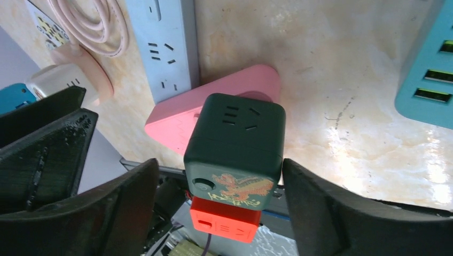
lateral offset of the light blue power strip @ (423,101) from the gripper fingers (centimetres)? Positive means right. +9.4
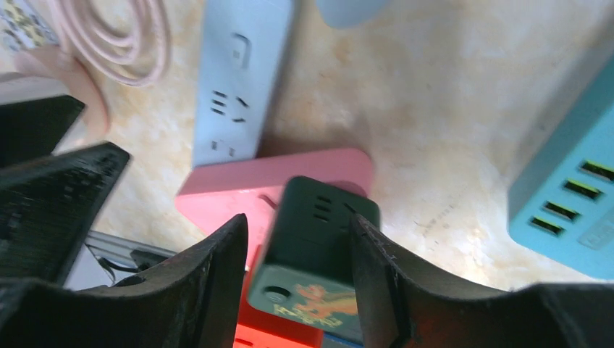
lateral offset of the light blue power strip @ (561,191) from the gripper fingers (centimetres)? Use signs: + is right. +10.7
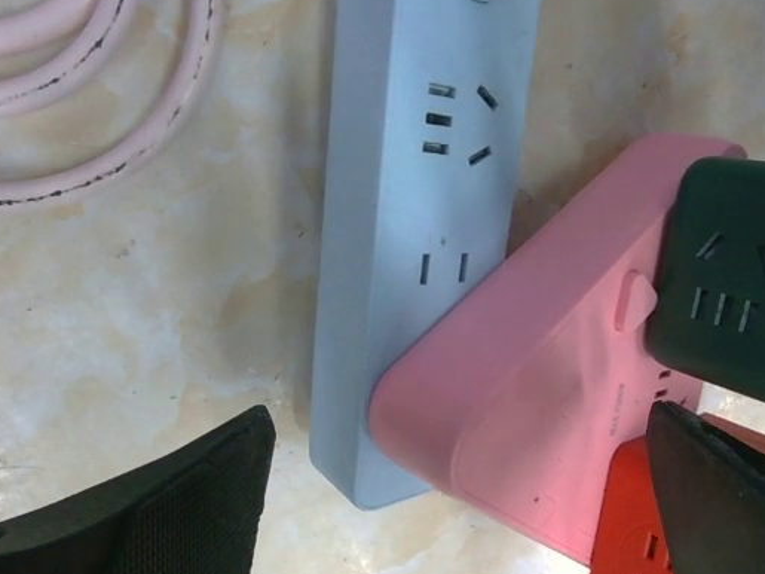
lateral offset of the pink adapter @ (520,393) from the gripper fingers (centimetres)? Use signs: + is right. +1.3
